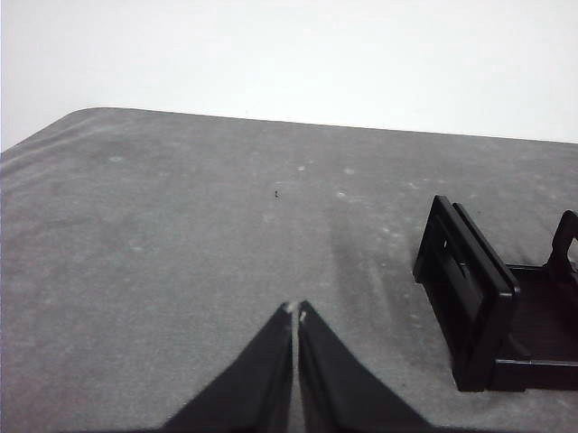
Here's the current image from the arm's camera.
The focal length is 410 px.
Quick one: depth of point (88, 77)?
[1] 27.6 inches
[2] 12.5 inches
1
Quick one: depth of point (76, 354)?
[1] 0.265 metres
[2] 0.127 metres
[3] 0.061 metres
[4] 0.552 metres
1
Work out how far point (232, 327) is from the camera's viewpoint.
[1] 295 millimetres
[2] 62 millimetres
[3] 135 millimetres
1
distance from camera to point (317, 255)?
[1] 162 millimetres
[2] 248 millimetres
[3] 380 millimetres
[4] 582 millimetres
3
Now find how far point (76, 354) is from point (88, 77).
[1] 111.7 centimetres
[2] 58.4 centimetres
2
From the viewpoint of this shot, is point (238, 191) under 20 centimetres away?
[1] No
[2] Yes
1
